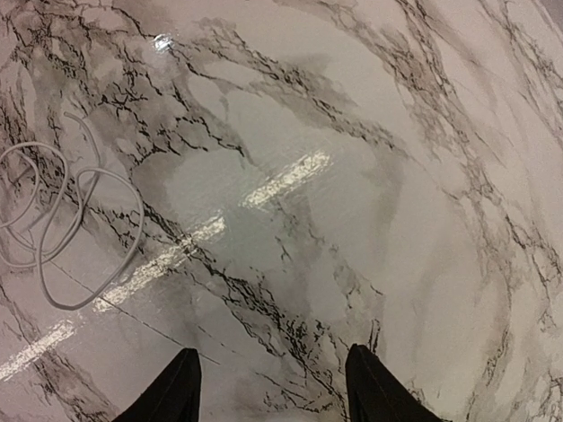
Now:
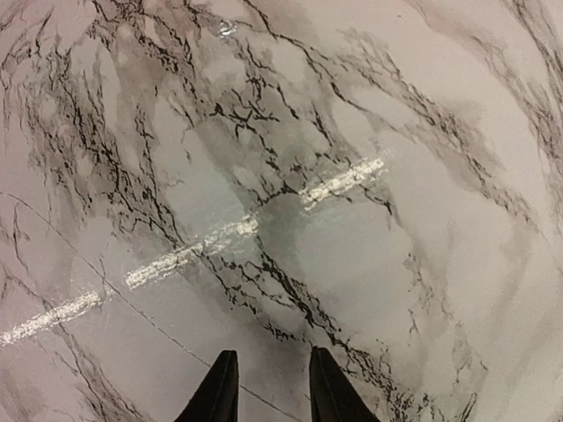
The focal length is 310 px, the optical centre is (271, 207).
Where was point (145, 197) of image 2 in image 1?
[57, 174]
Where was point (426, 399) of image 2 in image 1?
[320, 326]
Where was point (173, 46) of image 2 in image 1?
[72, 58]
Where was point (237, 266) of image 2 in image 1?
[125, 215]
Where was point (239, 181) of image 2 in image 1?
[121, 149]
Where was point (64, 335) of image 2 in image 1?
[8, 304]
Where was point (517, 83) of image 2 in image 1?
[368, 31]
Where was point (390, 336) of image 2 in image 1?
[262, 263]
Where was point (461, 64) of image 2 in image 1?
[306, 26]
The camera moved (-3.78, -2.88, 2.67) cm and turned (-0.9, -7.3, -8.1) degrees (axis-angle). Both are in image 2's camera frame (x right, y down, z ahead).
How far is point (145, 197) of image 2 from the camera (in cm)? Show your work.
Same point in image 1: (57, 174)
Lens distortion: too large to triangulate
Depth ≈ 11.7 cm
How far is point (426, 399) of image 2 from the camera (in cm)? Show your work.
Same point in image 1: (320, 326)
Lens distortion: too large to triangulate
Depth ≈ 11.1 cm
